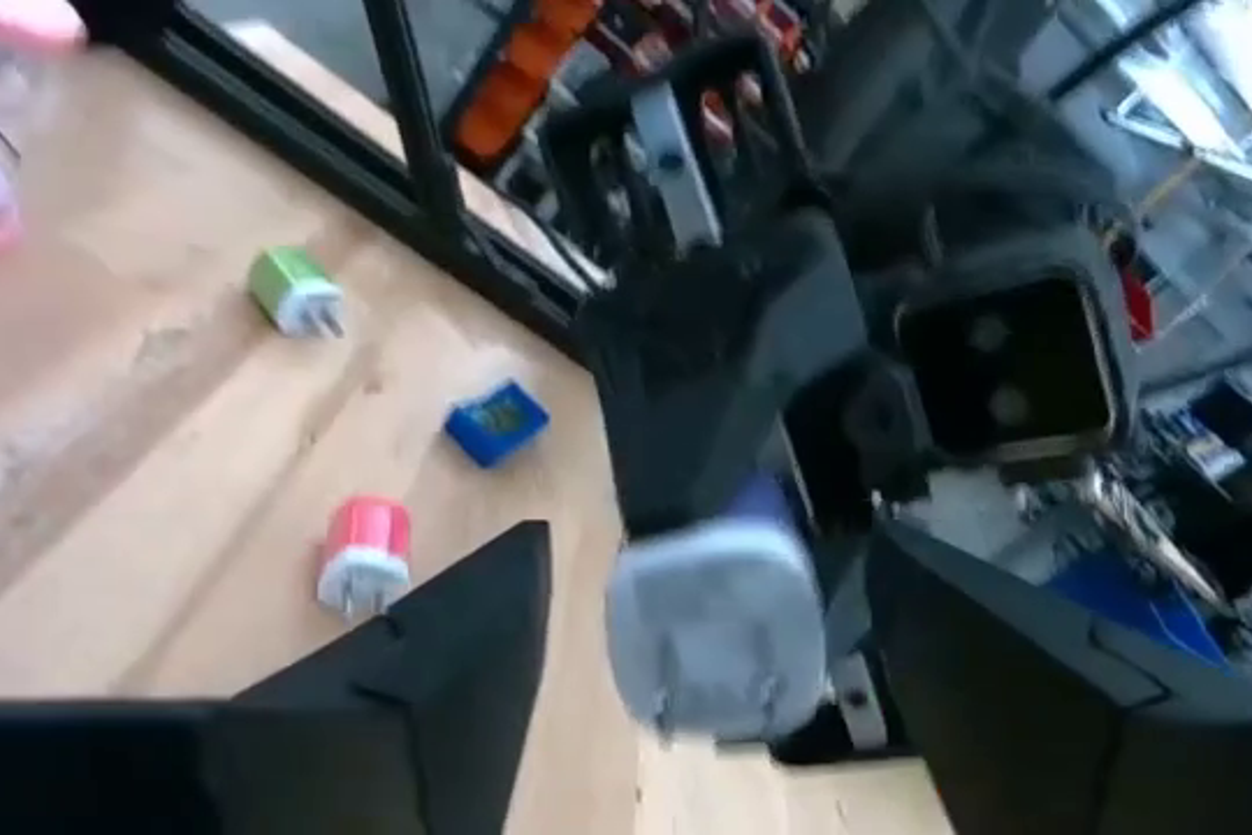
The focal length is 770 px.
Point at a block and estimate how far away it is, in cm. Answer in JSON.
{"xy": [705, 625], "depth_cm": 10.5}
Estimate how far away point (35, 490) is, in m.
0.248
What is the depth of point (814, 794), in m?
0.392
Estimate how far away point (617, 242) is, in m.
0.185
